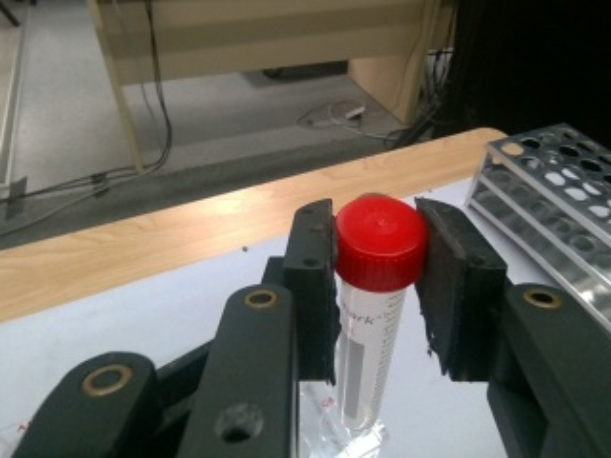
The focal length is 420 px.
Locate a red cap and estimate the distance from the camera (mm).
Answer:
[380, 245], 88 mm

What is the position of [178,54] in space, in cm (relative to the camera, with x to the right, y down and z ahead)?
(-40.0, -55.4, 133.7)

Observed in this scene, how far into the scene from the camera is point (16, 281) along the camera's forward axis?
0.355 metres

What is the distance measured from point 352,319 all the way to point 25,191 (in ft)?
5.585

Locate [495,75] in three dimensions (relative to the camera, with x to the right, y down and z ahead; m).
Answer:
(0.610, -0.493, 1.287)

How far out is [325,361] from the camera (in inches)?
3.24

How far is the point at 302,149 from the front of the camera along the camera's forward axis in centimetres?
172.9

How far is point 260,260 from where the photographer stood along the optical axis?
349 mm

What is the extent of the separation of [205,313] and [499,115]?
4.286ft

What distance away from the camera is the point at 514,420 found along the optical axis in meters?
0.069

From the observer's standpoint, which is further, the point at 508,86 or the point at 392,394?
the point at 508,86

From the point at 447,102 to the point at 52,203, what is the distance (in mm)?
1402

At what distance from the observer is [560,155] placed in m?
0.341

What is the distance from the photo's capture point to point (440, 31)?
5.292 ft

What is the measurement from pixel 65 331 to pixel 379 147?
1.592 metres

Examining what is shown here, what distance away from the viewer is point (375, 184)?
46.4cm

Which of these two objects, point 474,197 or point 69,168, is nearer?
point 474,197

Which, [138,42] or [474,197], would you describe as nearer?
[474,197]
